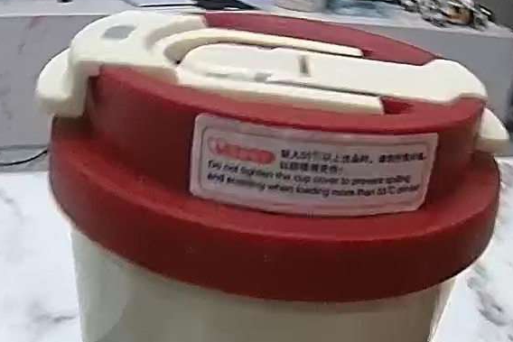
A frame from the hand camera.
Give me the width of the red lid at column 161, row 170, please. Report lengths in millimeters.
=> About 27 millimeters
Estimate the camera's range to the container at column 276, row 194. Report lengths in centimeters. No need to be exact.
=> About 9 centimeters
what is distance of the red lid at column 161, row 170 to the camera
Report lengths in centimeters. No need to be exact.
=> About 10 centimeters
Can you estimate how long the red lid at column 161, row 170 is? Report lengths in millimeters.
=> About 73 millimeters
